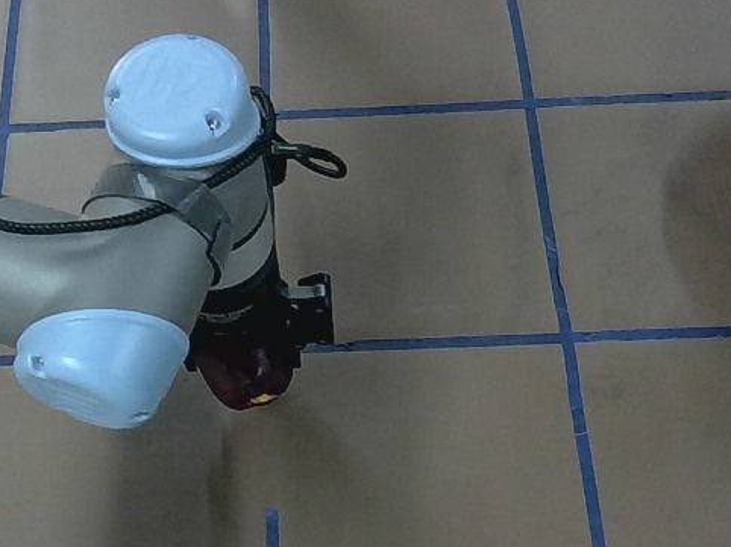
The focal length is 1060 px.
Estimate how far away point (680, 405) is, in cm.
84.4
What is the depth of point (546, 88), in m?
0.98
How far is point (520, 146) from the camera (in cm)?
95.1
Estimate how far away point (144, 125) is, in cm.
51.8
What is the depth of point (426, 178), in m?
0.95
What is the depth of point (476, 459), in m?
0.83
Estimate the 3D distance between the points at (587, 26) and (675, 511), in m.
0.47
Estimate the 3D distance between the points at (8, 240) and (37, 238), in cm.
1.4
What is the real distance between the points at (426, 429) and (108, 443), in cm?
25.7
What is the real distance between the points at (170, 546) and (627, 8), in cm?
66.6
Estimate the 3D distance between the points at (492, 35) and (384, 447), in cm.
42.9
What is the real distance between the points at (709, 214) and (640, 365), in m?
0.16
